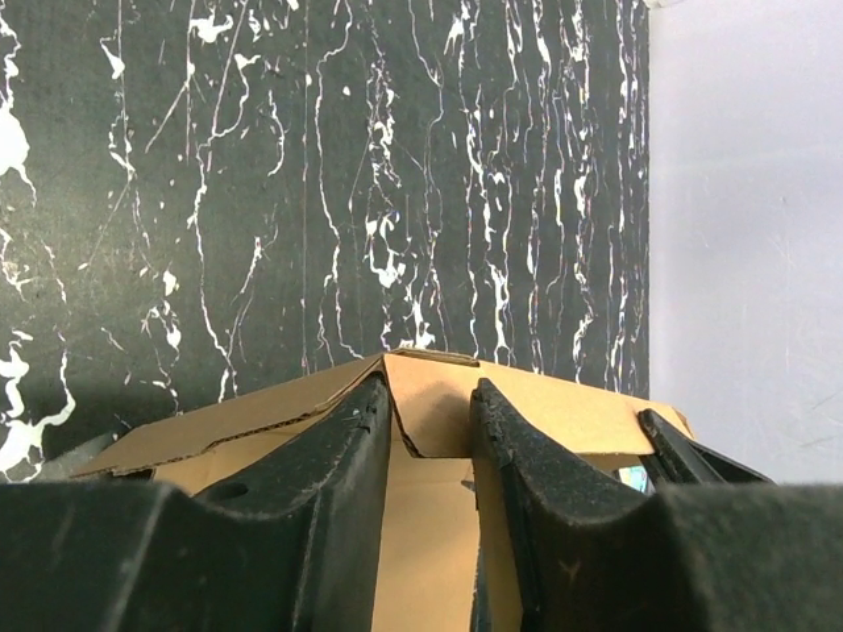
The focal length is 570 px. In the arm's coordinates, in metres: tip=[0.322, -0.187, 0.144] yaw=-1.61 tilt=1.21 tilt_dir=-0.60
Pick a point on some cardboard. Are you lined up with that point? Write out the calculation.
Cardboard: pixel (203, 444)
Going straight down, the gripper lands at: (417, 388)
Gap right in the picture ≈ -0.017 m
Gap up in the picture ≈ -0.020 m
Picture right, in the arm's axes = (cos(yaw), sin(yaw)) = (cos(-1.61), sin(-1.61)) = (-0.039, -0.999)
Picture up, in the arm's axes = (-sin(yaw), cos(yaw)) = (0.999, -0.039)
Move = gap right × picture right + gap up × picture up = -0.017 × (-0.039, -0.999) + (-0.020) × (0.999, -0.039) = (-0.019, 0.018) m
Target = tip + move = (0.322, -0.187) + (-0.019, 0.018) = (0.303, -0.169) m
Length of the move = √((-0.019)² + 0.018²) = 0.026 m
Lined up (within 0.02 m)? 0.026 ≥ 0.02, so no
